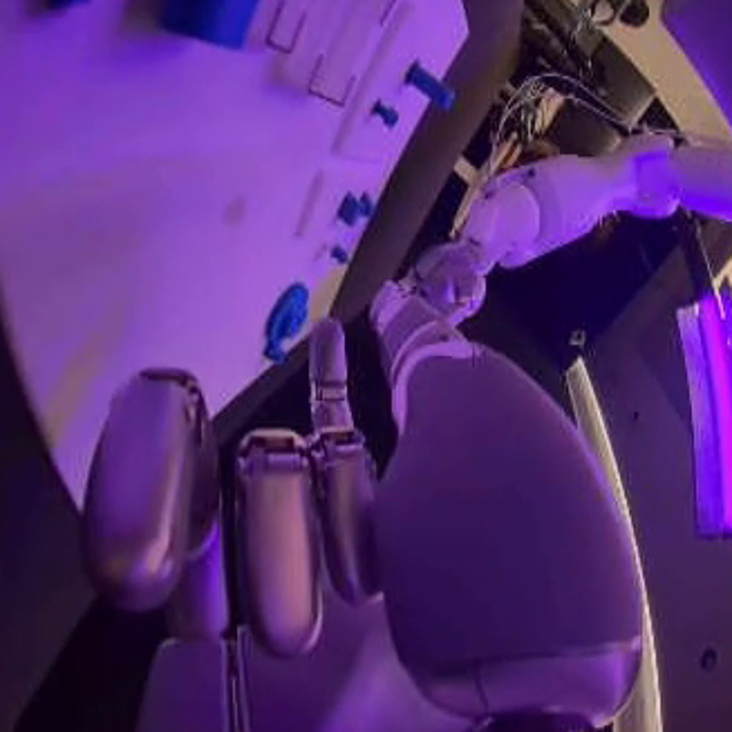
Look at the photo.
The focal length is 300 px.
Q1. How far away does the spot at pixel (x=352, y=113) sit from the point where this was shot?
A1. approximately 8.4 in

Q2. Can you tell if the spot at pixel (x=189, y=130) is more than 2 in away from the camera? Reply YES or NO.
A2. YES

Q3. Which one is farther, camera-wise: the spot at pixel (x=623, y=392) or the spot at pixel (x=352, y=184)?
A3. the spot at pixel (x=623, y=392)

